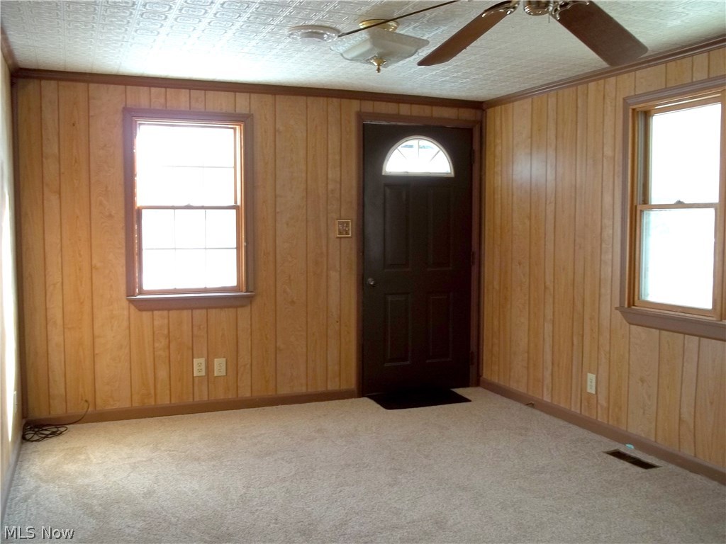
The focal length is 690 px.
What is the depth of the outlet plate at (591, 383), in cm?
436.9
